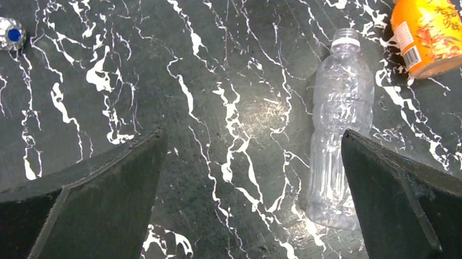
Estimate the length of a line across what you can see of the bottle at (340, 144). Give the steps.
Actual size ≈ 20.7 cm
Opposite edges: (335, 227), (348, 28)
Size in pixels = sqrt((348 - 335)^2 + (227 - 28)^2) = 199 px
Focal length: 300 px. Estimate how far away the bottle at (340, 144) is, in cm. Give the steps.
Distance from the camera = focal length * actual size / size in pixels = 300 * 20.7 / 199 = 31.2 cm
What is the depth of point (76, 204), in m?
0.077
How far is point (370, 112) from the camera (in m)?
0.303
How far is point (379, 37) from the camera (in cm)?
37.0
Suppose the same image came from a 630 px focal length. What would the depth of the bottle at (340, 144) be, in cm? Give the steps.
Distance from the camera = focal length * actual size / size in pixels = 630 * 20.7 / 199 = 65.5 cm
